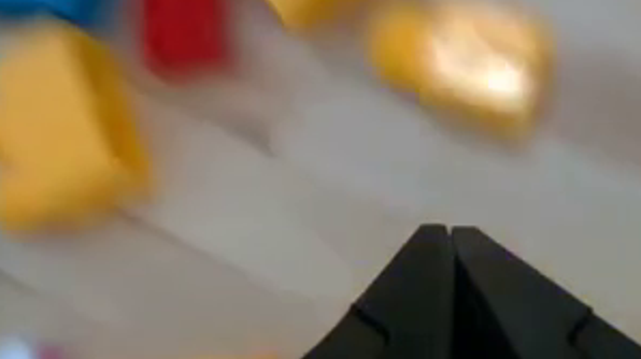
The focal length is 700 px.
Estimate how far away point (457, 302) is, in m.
0.08
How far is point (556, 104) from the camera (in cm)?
24.5
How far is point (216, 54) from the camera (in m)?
0.26
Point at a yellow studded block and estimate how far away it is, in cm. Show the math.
Pixel: (48, 121)
Edges: (15, 39), (78, 222)
Apparent size = √((78 - 15)² + (222 - 39)²) = 194 px
Actual size ≈ 7.3 cm
Depth = focal length · actual size / apparent size = 700 · 7.3 / 194 = 26.3 cm
